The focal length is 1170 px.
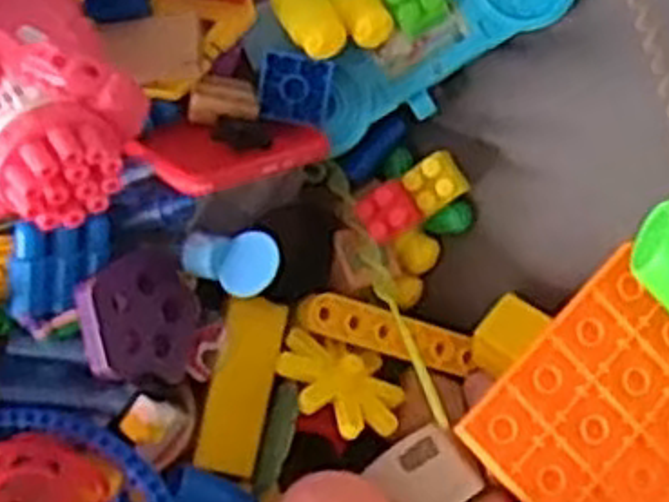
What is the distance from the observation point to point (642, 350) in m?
0.545

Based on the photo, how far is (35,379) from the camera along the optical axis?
50.4 centimetres

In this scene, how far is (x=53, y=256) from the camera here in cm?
49.9

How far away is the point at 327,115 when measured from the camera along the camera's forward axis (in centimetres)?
55.0

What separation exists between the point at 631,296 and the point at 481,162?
9.9cm

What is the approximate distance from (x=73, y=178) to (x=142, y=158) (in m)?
0.071

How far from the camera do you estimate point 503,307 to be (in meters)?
0.565

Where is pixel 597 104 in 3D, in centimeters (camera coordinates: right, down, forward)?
(12.6, -7.0, 54.9)

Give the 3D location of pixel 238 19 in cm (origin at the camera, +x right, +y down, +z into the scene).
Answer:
(-4.4, -10.6, 53.4)

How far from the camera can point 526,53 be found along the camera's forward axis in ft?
1.828

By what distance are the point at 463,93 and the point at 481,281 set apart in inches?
3.78

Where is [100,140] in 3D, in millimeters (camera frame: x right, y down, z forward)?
(-85, -41, 434)

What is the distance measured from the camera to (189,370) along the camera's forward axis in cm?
53.7

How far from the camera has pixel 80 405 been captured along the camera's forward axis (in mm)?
497

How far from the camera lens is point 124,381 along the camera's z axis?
493mm

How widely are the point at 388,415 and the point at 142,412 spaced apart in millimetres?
120

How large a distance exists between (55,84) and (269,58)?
0.428 ft

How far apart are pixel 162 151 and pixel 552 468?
8.73 inches
